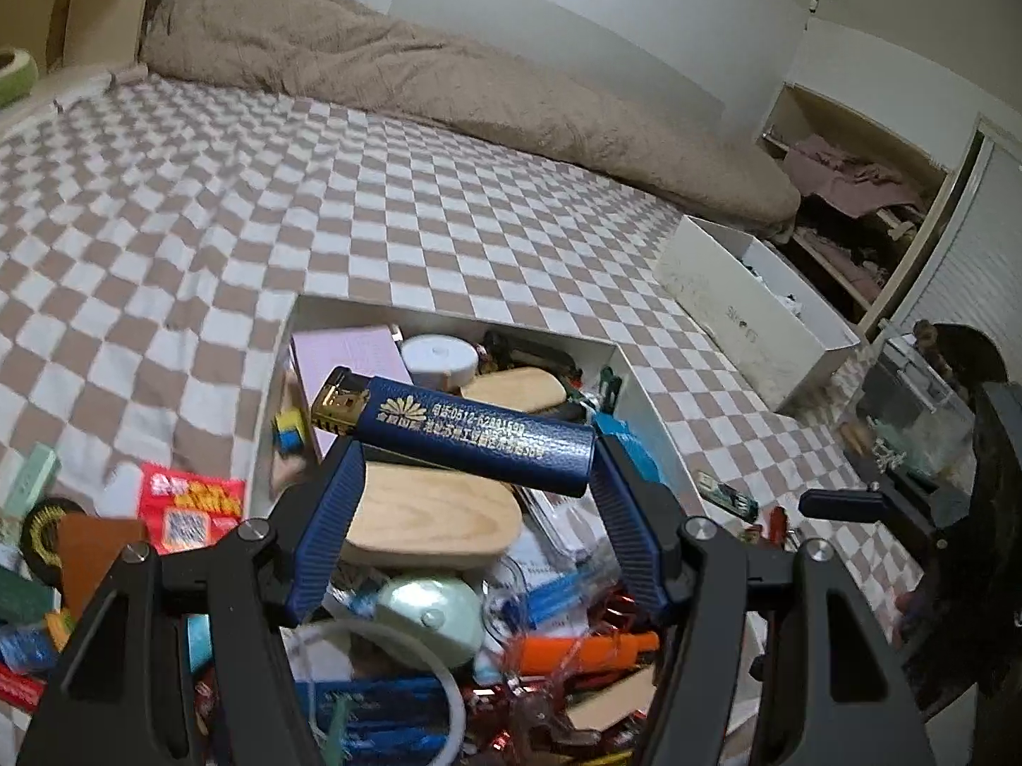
Looking at the picture, what's the actual width of the blue lighter located at [432, 427]? Answer: Maybe 1.9 centimetres.
Which one's nearer, the blue lighter located at [432, 427] or the red packet located at [185, 509]? Answer: The blue lighter.
